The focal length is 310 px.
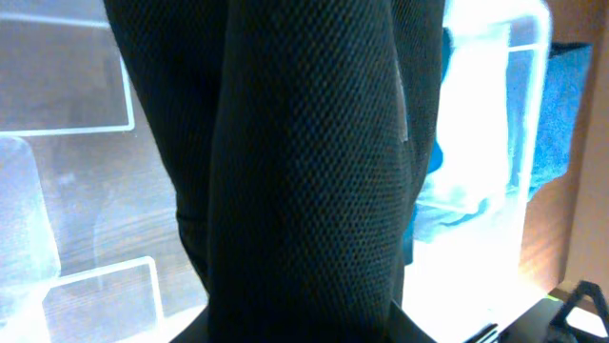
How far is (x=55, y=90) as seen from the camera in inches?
7.78

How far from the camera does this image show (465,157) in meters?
0.38

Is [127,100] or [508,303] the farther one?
[508,303]

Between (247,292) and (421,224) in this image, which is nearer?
(247,292)

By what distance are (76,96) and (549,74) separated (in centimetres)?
55.7

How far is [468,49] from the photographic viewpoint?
1.112ft

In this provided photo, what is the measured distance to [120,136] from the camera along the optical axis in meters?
0.22

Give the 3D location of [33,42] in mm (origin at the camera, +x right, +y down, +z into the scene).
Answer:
(-167, -80, 188)

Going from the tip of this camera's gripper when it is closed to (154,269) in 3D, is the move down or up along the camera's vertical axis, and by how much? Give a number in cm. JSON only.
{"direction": "down", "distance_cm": 4.5}

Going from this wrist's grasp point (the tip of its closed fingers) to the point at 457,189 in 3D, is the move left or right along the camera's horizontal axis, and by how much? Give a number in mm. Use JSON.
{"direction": "right", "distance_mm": 190}

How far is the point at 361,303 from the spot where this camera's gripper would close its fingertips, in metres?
0.04

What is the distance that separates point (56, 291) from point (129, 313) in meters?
0.06

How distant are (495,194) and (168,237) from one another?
16.28 inches

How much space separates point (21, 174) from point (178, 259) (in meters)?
0.12

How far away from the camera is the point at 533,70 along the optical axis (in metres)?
0.41

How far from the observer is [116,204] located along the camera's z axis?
0.23 m

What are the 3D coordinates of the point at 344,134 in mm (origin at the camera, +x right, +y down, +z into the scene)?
(7, -7, 56)

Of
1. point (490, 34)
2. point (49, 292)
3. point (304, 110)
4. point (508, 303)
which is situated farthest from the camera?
point (508, 303)

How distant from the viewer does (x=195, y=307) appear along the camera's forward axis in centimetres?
27.5

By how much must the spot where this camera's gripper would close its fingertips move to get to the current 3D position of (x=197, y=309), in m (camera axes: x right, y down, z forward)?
(-0.096, 0.089, 0.181)

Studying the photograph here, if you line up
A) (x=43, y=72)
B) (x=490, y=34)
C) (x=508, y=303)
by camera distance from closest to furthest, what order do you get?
(x=43, y=72)
(x=490, y=34)
(x=508, y=303)

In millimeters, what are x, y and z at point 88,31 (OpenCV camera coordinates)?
(-143, -92, 201)

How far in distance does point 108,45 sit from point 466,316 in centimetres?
58.0

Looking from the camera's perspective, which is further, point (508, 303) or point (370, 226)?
point (508, 303)

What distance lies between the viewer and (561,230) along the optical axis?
0.71 metres

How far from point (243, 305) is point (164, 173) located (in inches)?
8.12

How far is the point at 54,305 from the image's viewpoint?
0.22m
